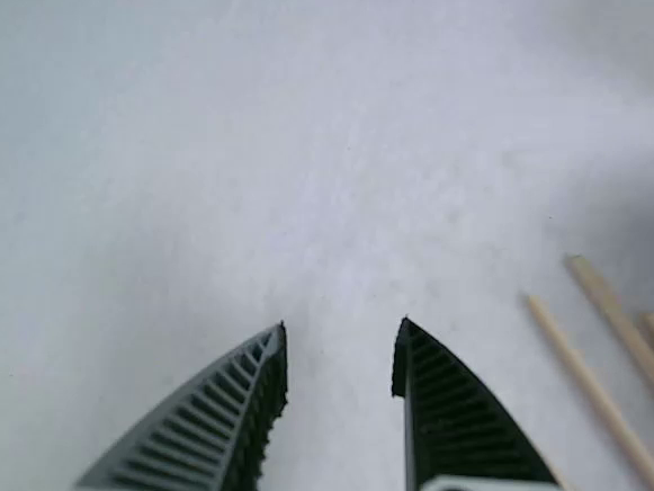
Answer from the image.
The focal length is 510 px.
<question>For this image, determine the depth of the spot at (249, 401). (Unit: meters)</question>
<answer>0.099 meters</answer>
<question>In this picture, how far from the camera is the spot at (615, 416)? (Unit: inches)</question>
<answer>6.7 inches</answer>
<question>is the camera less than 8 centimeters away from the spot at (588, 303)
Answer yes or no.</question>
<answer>No</answer>
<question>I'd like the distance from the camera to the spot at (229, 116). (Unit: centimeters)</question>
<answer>26.3 centimeters</answer>
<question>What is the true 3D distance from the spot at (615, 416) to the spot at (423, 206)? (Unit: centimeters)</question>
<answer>10.2 centimeters</answer>
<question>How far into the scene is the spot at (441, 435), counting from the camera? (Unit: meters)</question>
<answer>0.092 meters</answer>
